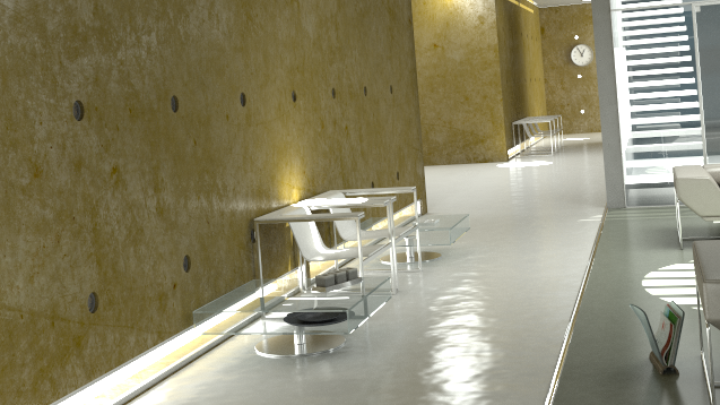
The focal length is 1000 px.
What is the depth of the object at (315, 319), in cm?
560.1
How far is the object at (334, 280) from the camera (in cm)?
593.9
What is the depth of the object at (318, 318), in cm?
560.1
